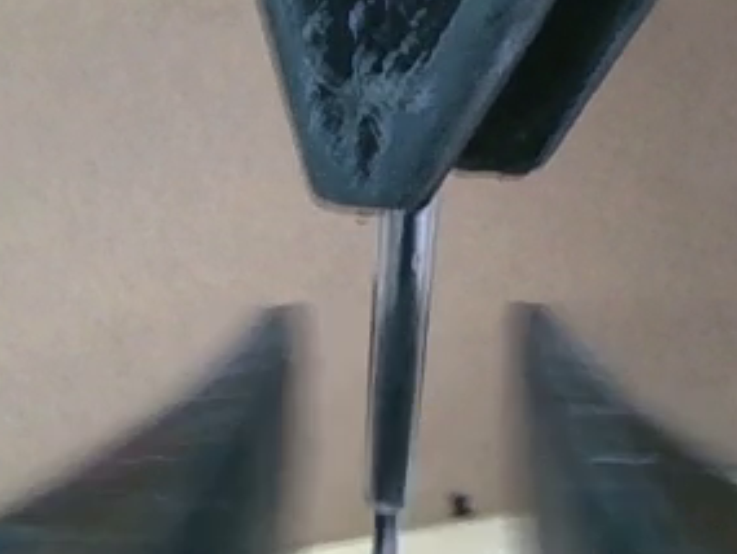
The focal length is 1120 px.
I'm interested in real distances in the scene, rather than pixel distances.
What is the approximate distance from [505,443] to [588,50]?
7.82 inches

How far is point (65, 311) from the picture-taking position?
0.299 m

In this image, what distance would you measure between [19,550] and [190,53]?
0.746 ft

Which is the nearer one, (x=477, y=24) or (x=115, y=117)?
(x=477, y=24)

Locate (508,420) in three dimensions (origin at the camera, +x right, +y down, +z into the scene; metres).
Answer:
(0.036, 0.036, 0.289)

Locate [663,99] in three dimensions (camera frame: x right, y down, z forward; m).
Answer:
(0.075, -0.045, 0.277)

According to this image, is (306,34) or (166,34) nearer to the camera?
(306,34)

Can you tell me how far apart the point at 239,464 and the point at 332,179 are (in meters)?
0.026

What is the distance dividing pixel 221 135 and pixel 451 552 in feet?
0.405

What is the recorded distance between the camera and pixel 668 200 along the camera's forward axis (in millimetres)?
278

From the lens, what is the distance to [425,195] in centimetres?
10.0

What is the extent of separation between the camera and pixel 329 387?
0.292 m

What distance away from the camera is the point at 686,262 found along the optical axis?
0.279m

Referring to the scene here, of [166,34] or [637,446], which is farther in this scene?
[166,34]

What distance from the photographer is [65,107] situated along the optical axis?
0.296m

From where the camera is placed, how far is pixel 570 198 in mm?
281

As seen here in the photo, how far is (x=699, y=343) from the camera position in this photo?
0.280m

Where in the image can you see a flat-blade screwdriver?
(386, 410)
